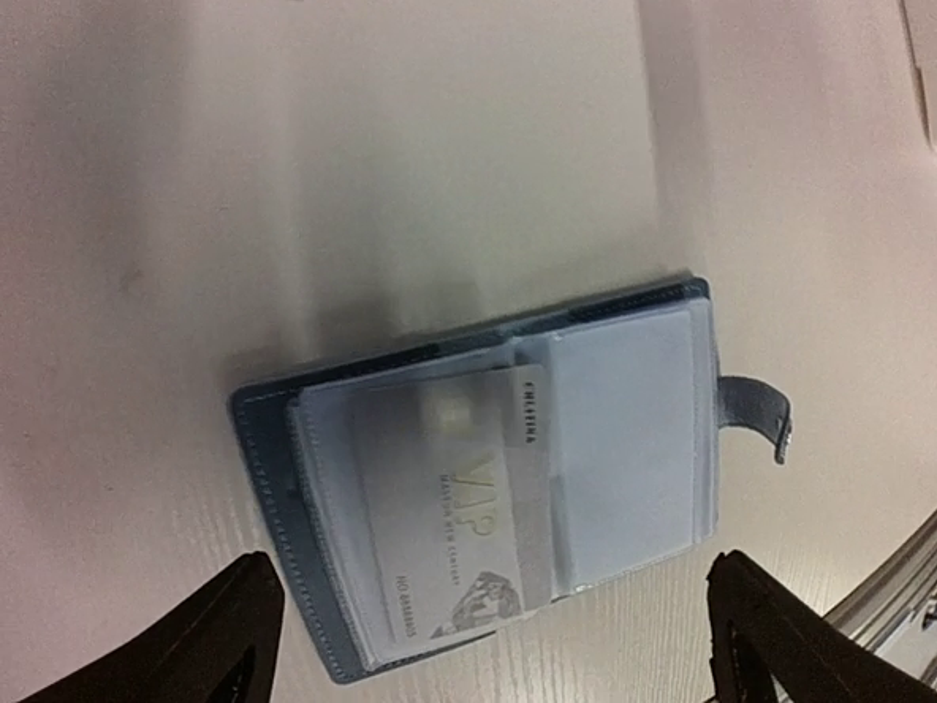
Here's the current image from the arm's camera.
I need to move sideways to line up with the tucked card at (x=459, y=521), and the move is 1 centimeter left.
Counting only the direction the gripper points, the tucked card at (x=459, y=521) is ahead of the jaw tips by 5 centimeters.
